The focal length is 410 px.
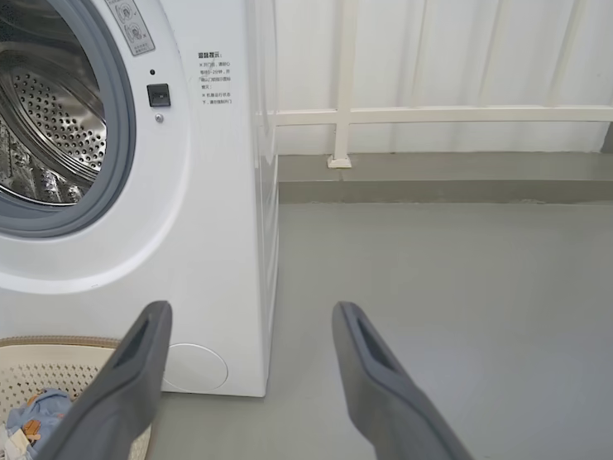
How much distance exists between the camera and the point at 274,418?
0.587 metres

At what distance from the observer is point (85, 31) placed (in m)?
0.345

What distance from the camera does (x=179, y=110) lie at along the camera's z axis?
0.389m

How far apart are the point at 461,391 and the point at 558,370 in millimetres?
170

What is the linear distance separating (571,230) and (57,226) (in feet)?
3.717

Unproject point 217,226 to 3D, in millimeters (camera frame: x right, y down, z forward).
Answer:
(-98, -4, 440)

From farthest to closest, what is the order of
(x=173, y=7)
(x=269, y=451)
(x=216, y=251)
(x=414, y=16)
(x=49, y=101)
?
(x=414, y=16) > (x=49, y=101) > (x=269, y=451) > (x=216, y=251) > (x=173, y=7)

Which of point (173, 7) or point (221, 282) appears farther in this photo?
point (221, 282)

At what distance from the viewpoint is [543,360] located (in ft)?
2.358

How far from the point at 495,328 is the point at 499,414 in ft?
0.624

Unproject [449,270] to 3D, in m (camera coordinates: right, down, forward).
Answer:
(0.300, 0.089, 0.939)

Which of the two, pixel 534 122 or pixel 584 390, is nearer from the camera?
pixel 584 390

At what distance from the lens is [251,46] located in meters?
0.364

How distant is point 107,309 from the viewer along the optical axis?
0.501m

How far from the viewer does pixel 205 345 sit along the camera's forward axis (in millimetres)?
533

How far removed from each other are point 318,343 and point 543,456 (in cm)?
34.0

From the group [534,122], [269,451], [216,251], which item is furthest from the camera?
[534,122]

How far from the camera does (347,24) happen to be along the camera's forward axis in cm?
106.5

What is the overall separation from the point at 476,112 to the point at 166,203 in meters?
0.997

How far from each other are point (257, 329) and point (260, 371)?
0.079 m

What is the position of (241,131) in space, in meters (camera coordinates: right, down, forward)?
(-0.062, -0.093, 0.388)

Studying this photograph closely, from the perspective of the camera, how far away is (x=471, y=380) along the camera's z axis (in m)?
0.671

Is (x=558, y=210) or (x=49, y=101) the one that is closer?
(x=49, y=101)
